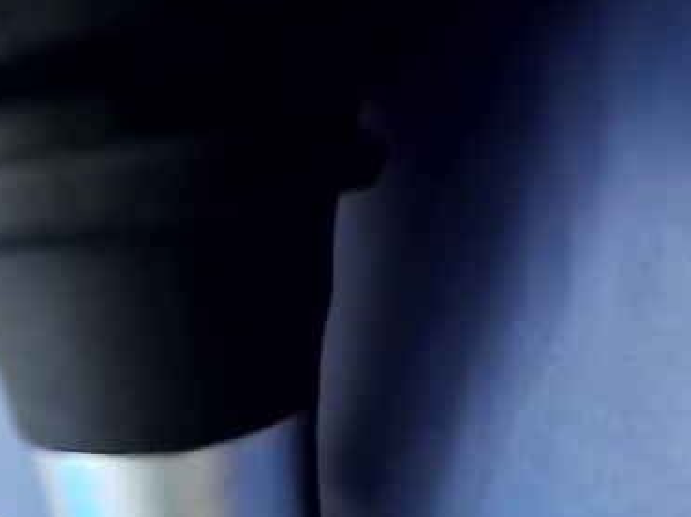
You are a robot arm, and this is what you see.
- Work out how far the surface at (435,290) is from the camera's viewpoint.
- About 10.2 centimeters
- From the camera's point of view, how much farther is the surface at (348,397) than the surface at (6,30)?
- About 5.4 centimeters
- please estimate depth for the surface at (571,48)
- About 8.5 centimeters
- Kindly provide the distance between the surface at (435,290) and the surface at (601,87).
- About 4.3 centimeters
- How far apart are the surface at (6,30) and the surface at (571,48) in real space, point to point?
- About 7.9 centimeters
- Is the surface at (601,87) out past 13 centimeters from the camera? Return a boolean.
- False
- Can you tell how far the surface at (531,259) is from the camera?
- About 7.7 centimeters
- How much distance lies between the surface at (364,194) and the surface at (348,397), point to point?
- About 5.9 centimeters
